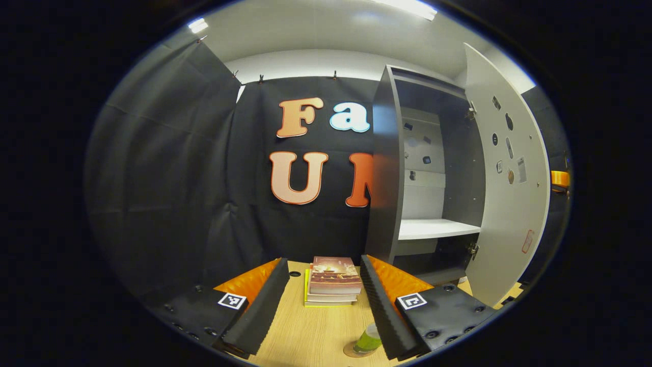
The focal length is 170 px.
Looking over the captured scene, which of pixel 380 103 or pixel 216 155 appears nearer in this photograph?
pixel 380 103

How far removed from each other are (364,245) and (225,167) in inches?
36.84

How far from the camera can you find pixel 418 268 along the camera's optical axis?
0.48 m

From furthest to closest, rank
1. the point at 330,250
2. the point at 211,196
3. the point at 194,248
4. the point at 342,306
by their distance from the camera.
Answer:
the point at 330,250 > the point at 211,196 > the point at 194,248 > the point at 342,306

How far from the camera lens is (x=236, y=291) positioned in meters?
0.07

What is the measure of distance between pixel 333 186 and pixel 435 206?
0.55 meters

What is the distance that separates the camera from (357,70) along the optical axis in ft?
3.45

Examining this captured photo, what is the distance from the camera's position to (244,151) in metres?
0.87

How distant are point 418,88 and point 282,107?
0.79 meters

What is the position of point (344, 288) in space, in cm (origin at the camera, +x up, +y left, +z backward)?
(-39.0, -6.7, -43.6)

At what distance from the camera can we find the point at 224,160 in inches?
32.17

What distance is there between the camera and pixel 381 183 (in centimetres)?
60.1

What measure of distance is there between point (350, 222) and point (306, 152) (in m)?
0.49

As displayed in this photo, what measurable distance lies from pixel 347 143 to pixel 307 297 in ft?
2.73

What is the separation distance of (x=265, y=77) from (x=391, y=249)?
63.55 inches

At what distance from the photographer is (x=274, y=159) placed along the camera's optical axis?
34.31 inches

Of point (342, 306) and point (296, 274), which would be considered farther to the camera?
point (296, 274)

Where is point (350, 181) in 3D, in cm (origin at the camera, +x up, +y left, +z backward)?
(2.1, -13.6, -84.3)

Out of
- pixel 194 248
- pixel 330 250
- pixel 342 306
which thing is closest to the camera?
pixel 342 306

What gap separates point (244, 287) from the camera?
0.08 metres

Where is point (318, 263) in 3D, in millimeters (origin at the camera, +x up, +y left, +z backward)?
(-371, 26, -607)

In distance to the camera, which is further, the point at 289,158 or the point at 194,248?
the point at 289,158

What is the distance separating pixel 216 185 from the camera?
74.8 centimetres
